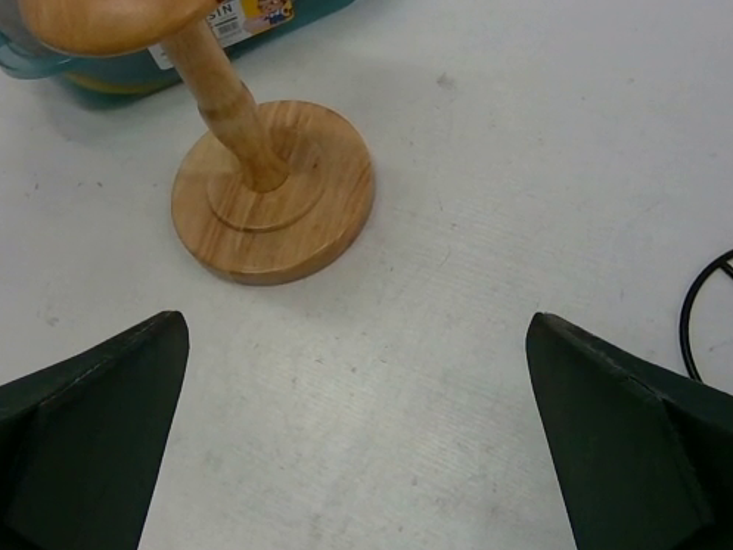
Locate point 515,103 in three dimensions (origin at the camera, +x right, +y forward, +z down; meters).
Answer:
(0.116, 0.447, -0.133)

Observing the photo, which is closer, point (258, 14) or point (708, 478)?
point (708, 478)

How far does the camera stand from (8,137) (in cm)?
52.8

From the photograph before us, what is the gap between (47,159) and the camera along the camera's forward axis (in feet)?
1.662

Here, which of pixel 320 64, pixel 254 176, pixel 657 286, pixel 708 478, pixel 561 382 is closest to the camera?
pixel 708 478

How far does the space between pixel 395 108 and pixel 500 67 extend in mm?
92

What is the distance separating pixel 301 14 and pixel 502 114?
20.4 centimetres

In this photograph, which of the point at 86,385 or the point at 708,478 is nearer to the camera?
the point at 708,478

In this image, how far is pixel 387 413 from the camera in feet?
1.194

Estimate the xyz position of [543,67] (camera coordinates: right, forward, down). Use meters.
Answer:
(0.142, 0.458, -0.167)

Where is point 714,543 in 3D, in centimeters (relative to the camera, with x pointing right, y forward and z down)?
(4.2, 7.2, 3.2)

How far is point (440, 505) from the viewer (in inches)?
13.29

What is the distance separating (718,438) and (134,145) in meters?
0.508

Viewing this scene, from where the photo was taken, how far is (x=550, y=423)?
13.2 centimetres

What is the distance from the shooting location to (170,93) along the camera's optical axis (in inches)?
20.31

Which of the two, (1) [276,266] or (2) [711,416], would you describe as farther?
(1) [276,266]

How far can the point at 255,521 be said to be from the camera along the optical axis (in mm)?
350

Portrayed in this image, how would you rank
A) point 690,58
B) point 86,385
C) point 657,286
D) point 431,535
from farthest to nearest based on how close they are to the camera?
point 690,58, point 657,286, point 431,535, point 86,385

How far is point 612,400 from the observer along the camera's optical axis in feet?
0.323

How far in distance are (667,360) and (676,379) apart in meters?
0.285

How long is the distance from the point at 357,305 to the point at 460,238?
0.086 m

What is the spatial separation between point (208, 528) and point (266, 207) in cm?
21.0

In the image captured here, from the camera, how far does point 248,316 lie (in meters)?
0.408
